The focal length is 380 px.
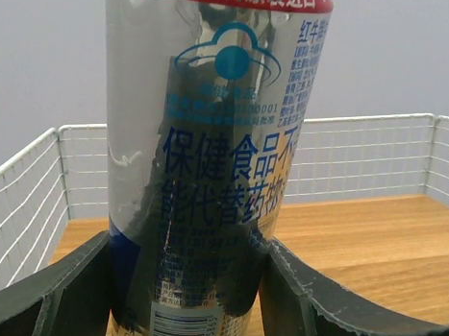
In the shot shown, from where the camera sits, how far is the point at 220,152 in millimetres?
82

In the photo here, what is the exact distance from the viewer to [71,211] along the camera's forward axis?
28.7cm

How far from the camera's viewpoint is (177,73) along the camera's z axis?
7.5 centimetres

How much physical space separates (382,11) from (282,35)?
408mm

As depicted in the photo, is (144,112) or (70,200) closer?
(144,112)

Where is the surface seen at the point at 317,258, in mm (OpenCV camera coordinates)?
(54, 53, 219)

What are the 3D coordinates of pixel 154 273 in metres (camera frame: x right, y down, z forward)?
(-0.019, 0.028, 0.099)

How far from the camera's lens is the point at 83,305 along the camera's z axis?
0.271 ft

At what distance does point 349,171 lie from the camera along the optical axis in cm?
31.9

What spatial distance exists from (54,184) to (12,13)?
170 mm

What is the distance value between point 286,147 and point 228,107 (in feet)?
0.068

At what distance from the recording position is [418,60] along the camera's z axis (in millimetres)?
448

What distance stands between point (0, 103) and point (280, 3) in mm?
339

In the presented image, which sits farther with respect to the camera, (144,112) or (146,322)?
(146,322)

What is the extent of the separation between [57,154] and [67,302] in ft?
0.675

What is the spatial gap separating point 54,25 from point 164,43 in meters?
0.309

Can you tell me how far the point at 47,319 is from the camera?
7.0cm

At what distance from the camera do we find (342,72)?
424 mm

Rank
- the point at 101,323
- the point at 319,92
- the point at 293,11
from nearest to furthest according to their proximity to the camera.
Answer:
the point at 293,11, the point at 101,323, the point at 319,92

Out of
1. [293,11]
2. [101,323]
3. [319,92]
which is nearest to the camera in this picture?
[293,11]

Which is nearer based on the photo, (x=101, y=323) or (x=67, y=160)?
(x=101, y=323)

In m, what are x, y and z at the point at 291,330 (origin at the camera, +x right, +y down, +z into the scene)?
(0.013, 0.031, 0.070)

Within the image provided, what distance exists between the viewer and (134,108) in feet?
0.271
